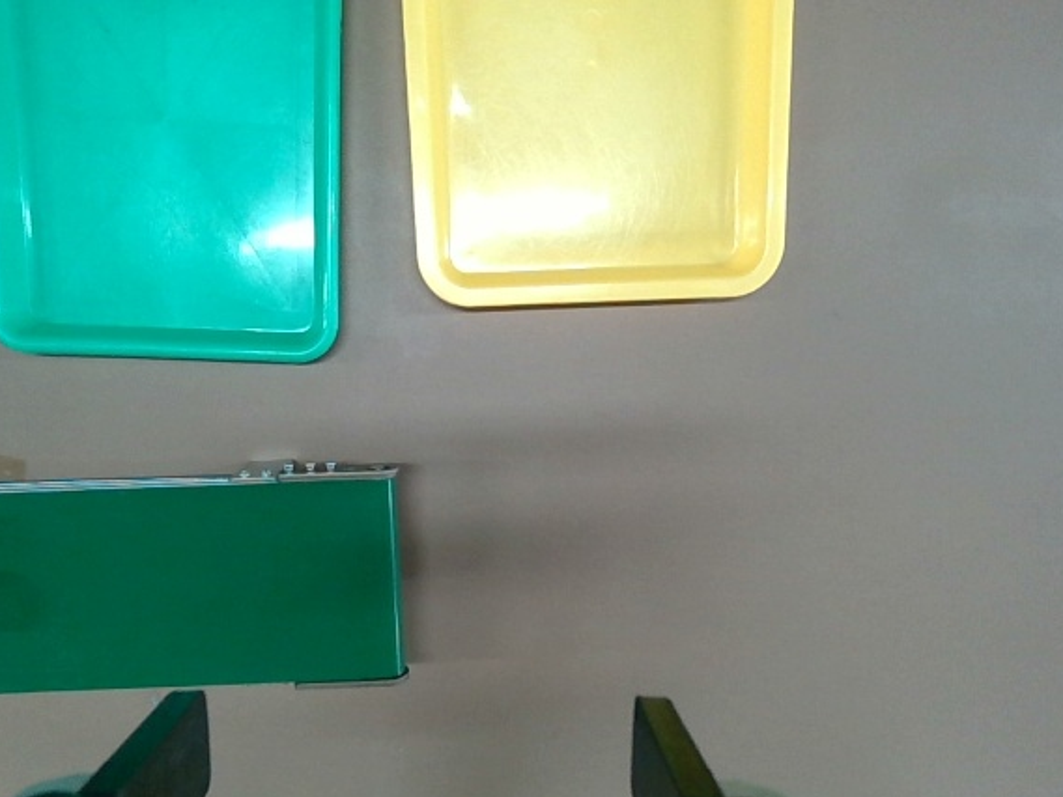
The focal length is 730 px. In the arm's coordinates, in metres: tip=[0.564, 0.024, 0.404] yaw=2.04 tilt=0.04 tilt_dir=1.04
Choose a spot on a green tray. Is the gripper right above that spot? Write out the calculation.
Green tray: pixel (206, 579)
Spot straight below the gripper: (444, 449)
Error right in the image: about -0.169 m
Error up in the image: about -0.080 m
Image right, in the arm's axes = (cos(yaw), sin(yaw)) = (cos(2.04), sin(2.04)) = (-0.452, 0.892)
Image up, in the arm's axes = (-sin(yaw), cos(yaw)) = (-0.892, -0.452)
Move = error right * image right + error up * image up = -0.169 * (-0.452, 0.892) + (-0.080) * (-0.892, -0.452) = (0.148, -0.115) m
Goal = tip + move = (0.564, 0.024) + (0.148, -0.115) = (0.712, -0.091) m
Length of the move = sqrt(0.148^2 + (-0.115)^2) = 0.187 m
Lined up (within 0.02 m)? 0.187 >= 0.02, so no
